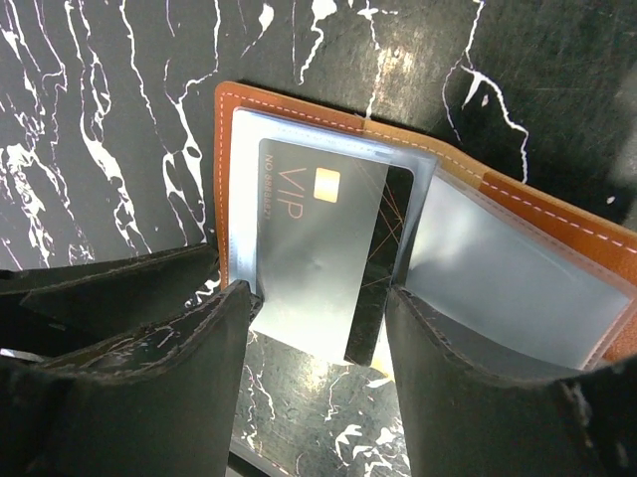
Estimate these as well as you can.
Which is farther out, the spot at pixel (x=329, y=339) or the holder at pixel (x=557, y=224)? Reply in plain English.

The spot at pixel (x=329, y=339).

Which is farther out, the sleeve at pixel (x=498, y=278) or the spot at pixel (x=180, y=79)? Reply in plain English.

The spot at pixel (x=180, y=79).

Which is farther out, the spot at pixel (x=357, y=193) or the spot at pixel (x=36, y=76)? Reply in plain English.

The spot at pixel (x=36, y=76).

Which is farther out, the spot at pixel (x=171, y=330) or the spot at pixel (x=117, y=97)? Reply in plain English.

The spot at pixel (x=117, y=97).

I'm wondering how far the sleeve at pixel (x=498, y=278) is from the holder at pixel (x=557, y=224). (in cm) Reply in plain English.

Estimated: 2.2 centimetres.

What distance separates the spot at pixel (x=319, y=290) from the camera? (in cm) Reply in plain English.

The depth is 15.6 centimetres.

